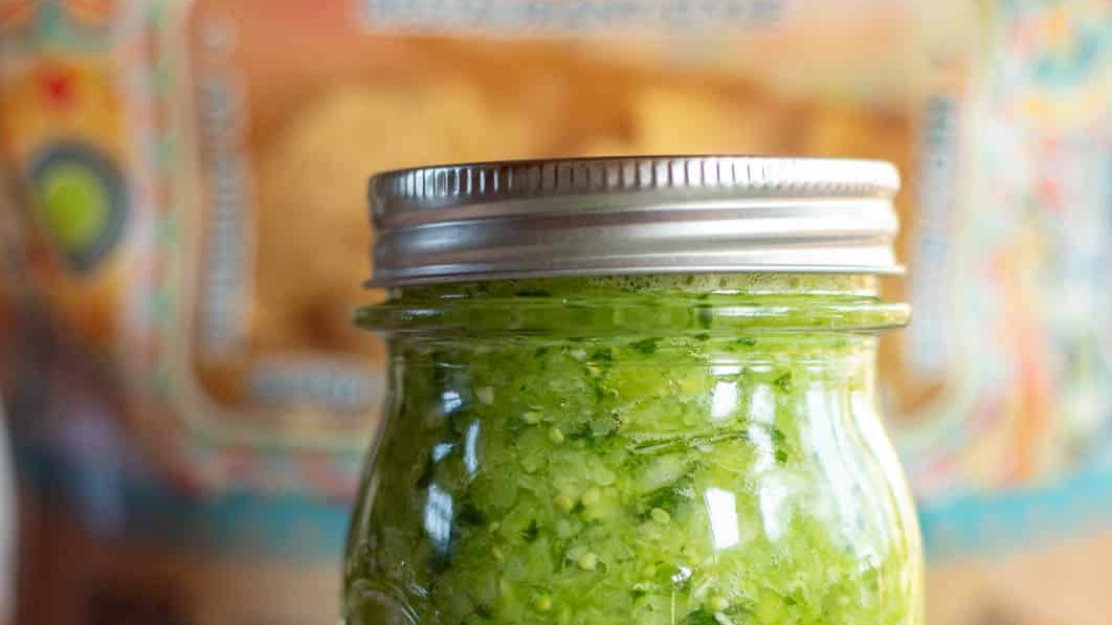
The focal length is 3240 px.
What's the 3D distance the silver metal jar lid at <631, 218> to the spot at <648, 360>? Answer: Roughly 0.019 meters.
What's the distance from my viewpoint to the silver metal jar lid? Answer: Roughly 0.421 meters.
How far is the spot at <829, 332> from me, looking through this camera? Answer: Roughly 0.440 meters.
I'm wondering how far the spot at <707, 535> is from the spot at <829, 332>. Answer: Roughly 0.035 meters.
